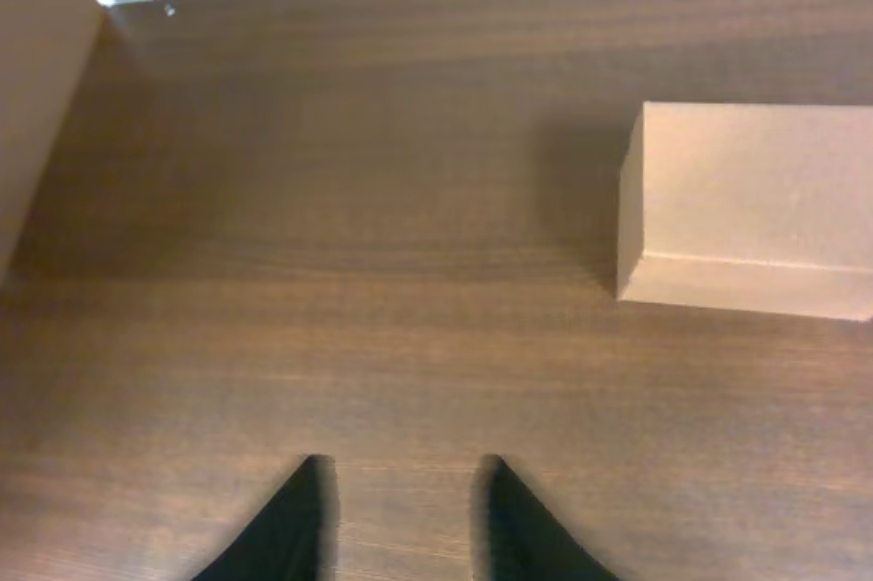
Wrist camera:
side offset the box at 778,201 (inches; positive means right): 10
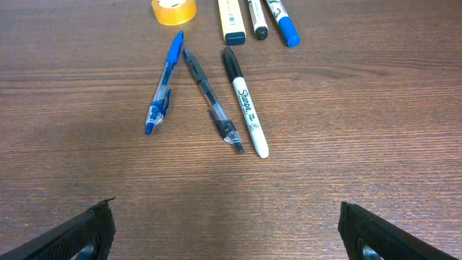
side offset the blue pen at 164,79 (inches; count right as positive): -3
